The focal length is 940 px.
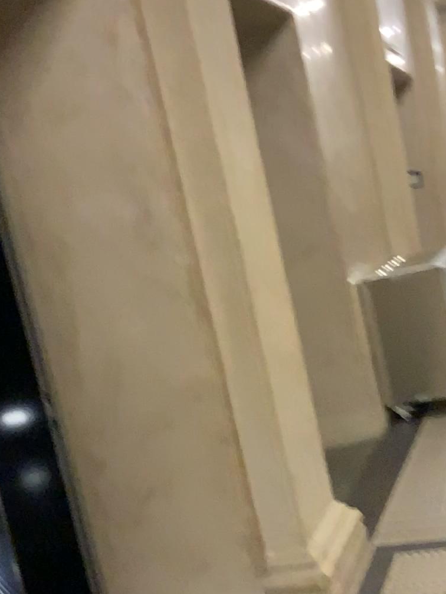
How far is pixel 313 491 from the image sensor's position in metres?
3.84

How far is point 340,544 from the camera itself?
3.84 metres

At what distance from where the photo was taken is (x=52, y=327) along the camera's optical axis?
11.8 ft

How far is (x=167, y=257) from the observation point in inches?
140

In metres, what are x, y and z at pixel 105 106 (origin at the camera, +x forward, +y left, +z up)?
(3.52, 0.43, 0.70)

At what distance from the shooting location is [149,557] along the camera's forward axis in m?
3.69

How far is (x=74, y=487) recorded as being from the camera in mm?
3674

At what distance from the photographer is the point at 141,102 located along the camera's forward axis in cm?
352

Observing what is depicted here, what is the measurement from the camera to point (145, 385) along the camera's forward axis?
142 inches

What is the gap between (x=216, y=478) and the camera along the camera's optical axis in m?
3.64

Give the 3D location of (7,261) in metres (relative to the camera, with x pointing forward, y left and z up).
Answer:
(3.58, 0.81, 0.13)
